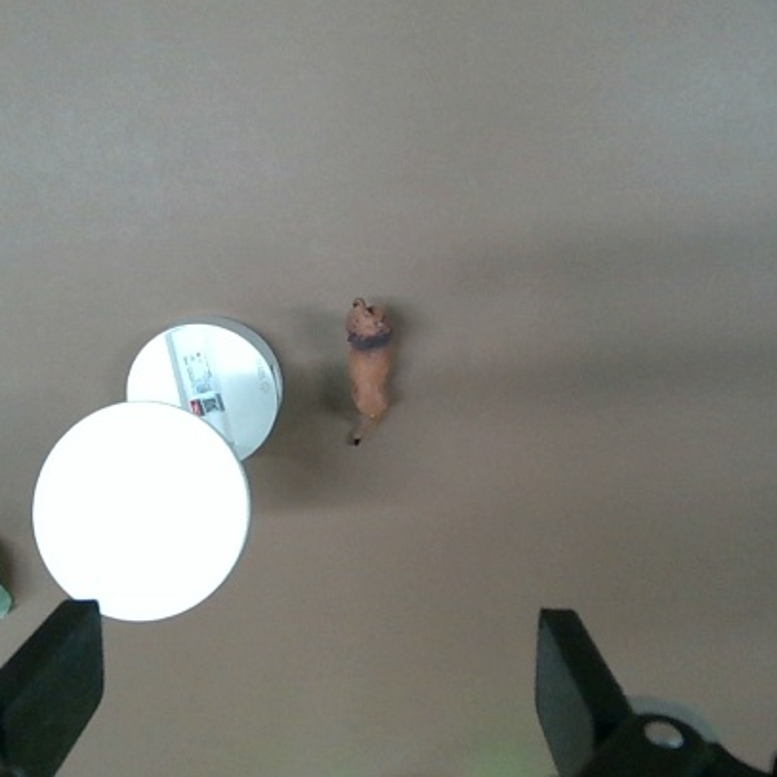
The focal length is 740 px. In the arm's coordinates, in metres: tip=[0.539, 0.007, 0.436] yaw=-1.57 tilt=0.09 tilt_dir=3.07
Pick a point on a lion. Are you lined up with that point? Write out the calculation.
Lion: at (371, 352)
Going straight down, the gripper lands at: (356, 365)
Error right in the picture ≈ 0.011 m
Error up in the picture ≈ 0.011 m
Picture right, in the arm's axes = (cos(yaw), sin(yaw)) = (cos(-1.57), sin(-1.57)) = (0.001, -1.000)
Picture up, in the arm's axes = (-sin(yaw), cos(yaw)) = (1.000, 0.001)
Move = error right · picture right + error up · picture up = 0.011 · (0.001, -1.000) + 0.011 · (1.000, 0.001) = (0.011, -0.011) m
Target = tip + move = (0.539, 0.007) + (0.011, -0.011) = (0.550, -0.004) m
Distance to move = √(0.011² + (-0.011)²) = 0.016 m
Lined up (within 0.02 m)? 0.016 < 0.02, so yes
